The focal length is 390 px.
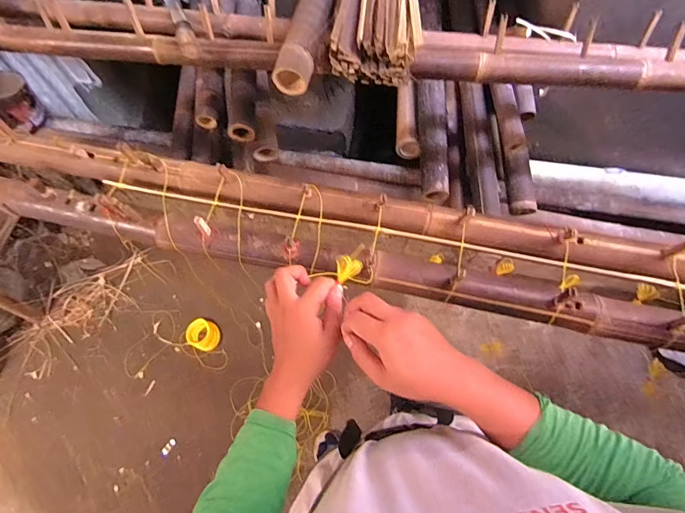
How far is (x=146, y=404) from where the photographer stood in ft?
4.732

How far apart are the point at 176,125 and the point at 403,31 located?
860 millimetres

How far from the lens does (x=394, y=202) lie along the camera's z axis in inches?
29.51

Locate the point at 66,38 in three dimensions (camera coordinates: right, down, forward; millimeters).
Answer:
(-669, -528, 945)

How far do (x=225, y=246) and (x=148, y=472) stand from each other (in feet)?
3.637

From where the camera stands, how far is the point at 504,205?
129.5 cm

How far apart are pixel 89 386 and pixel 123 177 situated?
108.8cm

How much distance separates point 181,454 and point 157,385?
0.263 meters

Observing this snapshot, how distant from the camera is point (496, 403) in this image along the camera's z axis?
15.89 inches

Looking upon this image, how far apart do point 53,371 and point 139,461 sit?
49.6 cm

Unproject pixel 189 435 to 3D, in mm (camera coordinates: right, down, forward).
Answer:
(-560, 656, 1427)

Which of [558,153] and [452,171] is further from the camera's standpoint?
[558,153]

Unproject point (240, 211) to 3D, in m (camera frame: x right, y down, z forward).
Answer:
(-0.191, -0.085, 0.731)

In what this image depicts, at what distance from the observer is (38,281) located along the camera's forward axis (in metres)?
1.580

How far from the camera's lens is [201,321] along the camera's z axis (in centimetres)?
155.8

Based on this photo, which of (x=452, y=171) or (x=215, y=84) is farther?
(x=452, y=171)

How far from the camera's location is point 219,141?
1.293 meters

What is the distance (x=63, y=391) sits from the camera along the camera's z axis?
1467 millimetres

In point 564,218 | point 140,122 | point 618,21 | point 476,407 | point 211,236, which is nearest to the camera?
point 476,407

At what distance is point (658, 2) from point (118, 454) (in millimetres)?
2094

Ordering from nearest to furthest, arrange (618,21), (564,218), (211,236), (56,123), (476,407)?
(476,407) → (211,236) → (618,21) → (564,218) → (56,123)

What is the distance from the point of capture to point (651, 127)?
1405mm

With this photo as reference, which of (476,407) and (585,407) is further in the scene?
(585,407)
